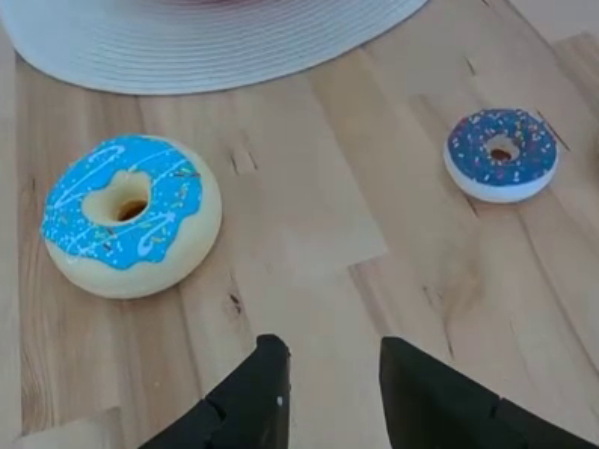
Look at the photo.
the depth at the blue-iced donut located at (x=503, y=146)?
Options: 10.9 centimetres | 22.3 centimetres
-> 22.3 centimetres
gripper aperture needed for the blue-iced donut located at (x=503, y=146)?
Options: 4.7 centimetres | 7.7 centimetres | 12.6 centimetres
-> 4.7 centimetres
